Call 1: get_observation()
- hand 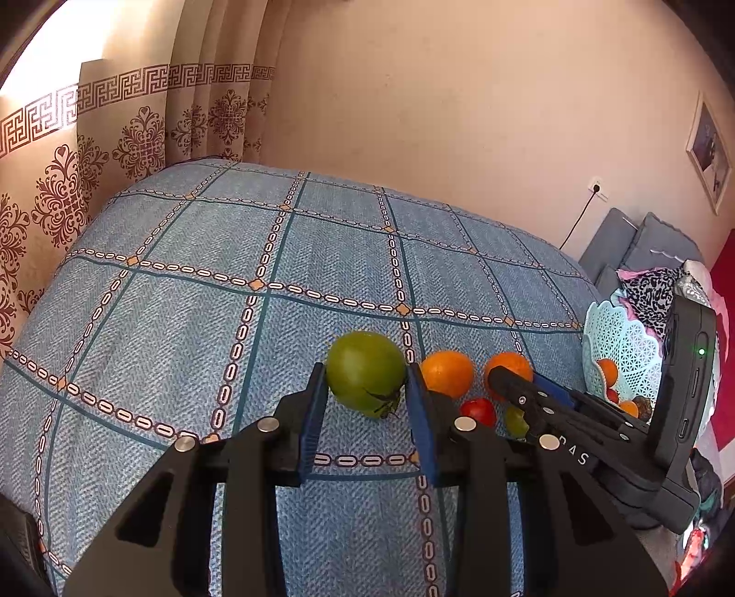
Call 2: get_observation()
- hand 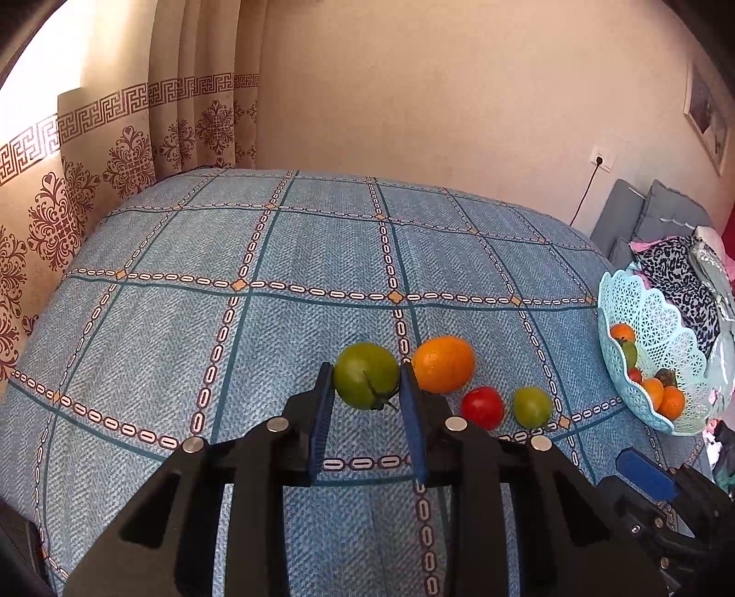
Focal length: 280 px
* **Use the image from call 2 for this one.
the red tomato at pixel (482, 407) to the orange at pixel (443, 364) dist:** 0.037 m.
